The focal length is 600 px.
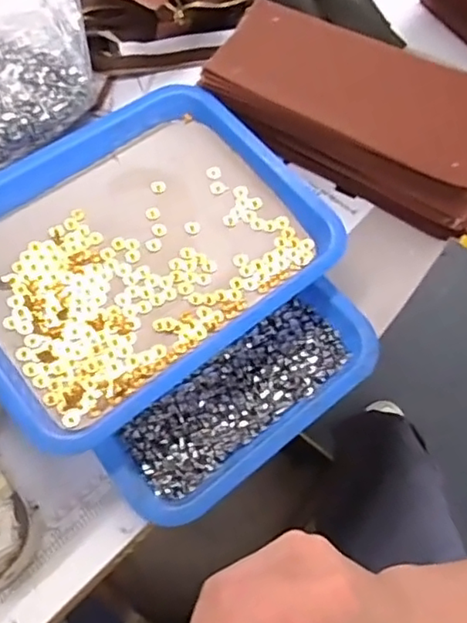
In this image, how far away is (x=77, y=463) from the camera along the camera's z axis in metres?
0.437

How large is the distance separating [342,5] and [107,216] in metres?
0.325

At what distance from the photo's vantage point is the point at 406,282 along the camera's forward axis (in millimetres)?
551

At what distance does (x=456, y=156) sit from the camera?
53.5cm

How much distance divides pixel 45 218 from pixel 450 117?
1.175ft

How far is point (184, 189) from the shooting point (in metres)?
0.506

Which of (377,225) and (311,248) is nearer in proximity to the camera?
(311,248)

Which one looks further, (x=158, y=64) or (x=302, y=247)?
(x=158, y=64)

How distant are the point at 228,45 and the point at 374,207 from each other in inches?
7.75

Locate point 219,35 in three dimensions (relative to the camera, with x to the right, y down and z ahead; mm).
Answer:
(-14, -272, 590)

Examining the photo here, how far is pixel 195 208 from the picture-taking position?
19.65 inches

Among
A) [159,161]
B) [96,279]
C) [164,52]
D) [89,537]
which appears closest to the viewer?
[89,537]

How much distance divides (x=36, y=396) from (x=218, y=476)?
13.9cm

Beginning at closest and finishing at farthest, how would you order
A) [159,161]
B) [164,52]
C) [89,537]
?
[89,537], [159,161], [164,52]

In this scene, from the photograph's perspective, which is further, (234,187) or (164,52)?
(164,52)

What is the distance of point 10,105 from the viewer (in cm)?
50.6

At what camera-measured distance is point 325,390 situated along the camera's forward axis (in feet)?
1.496

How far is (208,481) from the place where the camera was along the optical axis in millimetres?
424

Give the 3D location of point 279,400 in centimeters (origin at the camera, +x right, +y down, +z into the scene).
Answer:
(3.4, 6.7, 46.1)

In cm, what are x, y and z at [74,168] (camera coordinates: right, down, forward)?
(-13.3, -12.0, 50.0)

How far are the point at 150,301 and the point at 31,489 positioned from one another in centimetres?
16.0

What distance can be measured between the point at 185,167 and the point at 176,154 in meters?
0.016

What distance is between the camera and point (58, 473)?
432 millimetres
